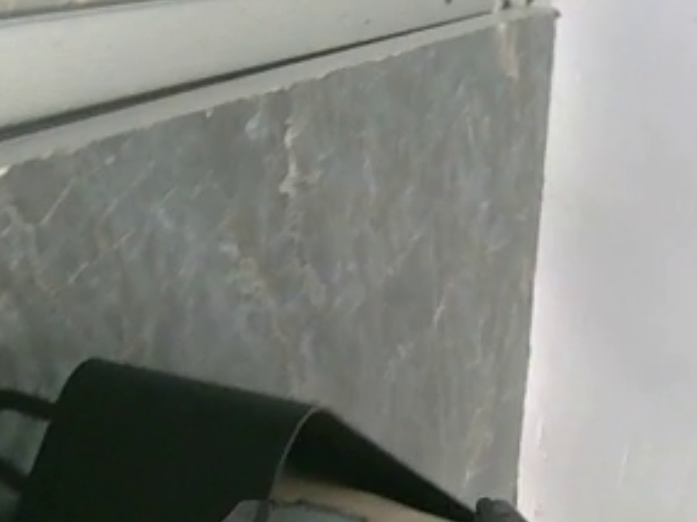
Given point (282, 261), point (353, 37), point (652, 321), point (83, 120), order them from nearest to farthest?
point (83, 120)
point (282, 261)
point (353, 37)
point (652, 321)

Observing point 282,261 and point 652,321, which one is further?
point 652,321

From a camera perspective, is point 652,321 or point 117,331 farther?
point 652,321

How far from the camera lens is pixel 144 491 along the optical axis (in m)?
0.186

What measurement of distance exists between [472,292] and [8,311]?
10.61 inches

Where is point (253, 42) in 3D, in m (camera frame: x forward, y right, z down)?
(0.309, -0.027, -0.061)

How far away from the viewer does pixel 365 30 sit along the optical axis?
0.369 meters

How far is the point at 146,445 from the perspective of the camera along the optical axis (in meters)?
0.190

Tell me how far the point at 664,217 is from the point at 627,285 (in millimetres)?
41

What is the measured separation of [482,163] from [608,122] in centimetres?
12.1

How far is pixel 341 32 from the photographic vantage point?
35.5 cm

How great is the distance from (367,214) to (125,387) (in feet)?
0.555

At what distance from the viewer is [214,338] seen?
286 mm

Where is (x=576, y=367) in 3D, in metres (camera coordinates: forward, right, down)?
(0.574, 0.126, 0.059)

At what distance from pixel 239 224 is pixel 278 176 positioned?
0.022m

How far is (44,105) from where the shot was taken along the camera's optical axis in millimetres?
238

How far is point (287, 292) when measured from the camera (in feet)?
1.044

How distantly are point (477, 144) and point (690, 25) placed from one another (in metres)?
0.143

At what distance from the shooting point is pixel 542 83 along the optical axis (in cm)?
49.1

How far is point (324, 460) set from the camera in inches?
8.25

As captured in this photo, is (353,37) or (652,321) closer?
(353,37)

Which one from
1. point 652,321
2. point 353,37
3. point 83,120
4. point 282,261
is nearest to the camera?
point 83,120

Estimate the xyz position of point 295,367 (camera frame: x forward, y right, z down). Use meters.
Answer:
(0.330, -0.017, 0.034)
